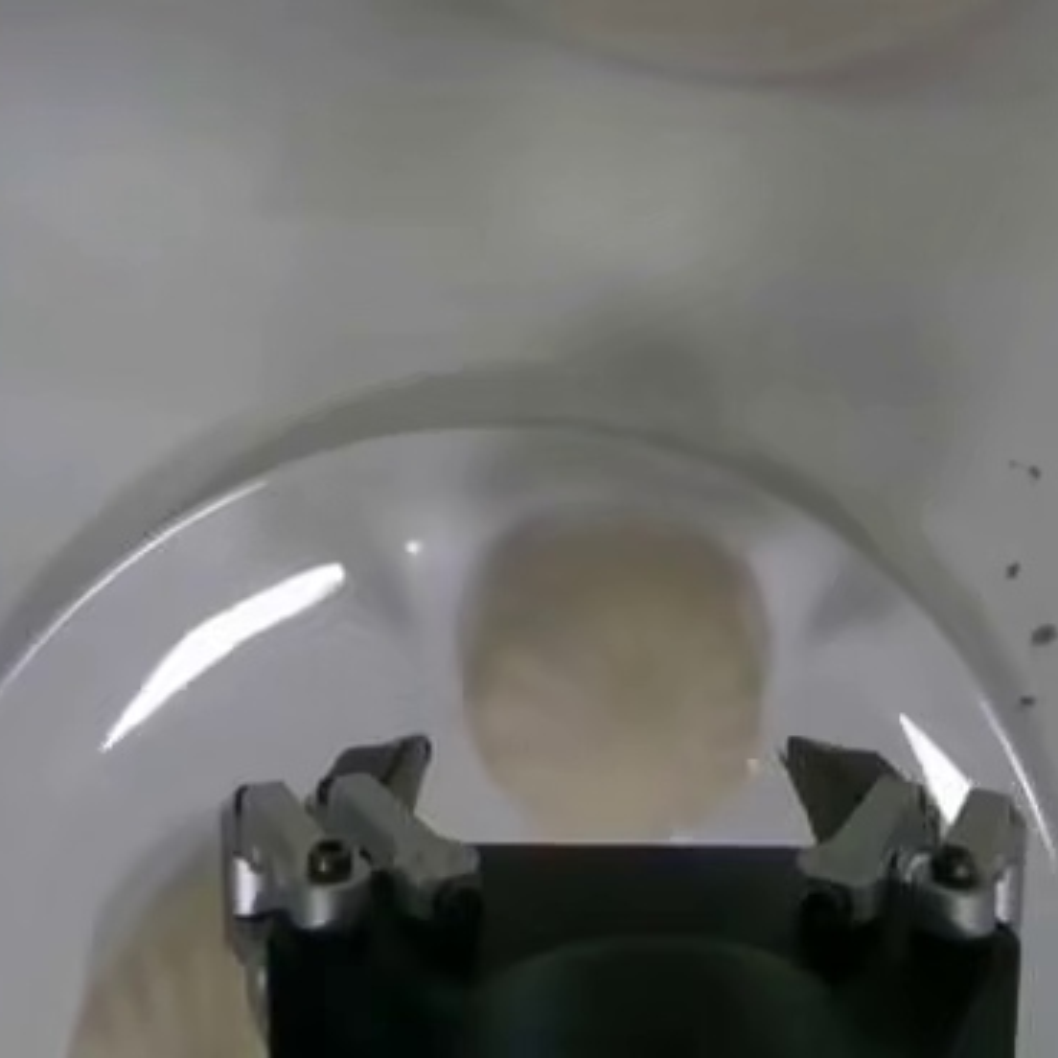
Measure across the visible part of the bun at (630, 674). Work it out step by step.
Real span ≈ 8.7 cm
Endpoints: (461, 674), (769, 674)
Apparent span = 769 − 461 = 308 px
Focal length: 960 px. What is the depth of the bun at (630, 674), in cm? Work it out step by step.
Depth = focal length × real span / apparent span = 960 × 8.7 / 308 = 27.1 cm
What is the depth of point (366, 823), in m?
0.16
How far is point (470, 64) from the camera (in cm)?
28.1
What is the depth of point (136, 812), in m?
0.25
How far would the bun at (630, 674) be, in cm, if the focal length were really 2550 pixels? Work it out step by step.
Depth = focal length × real span / apparent span = 2550 × 8.7 / 308 = 72.0 cm
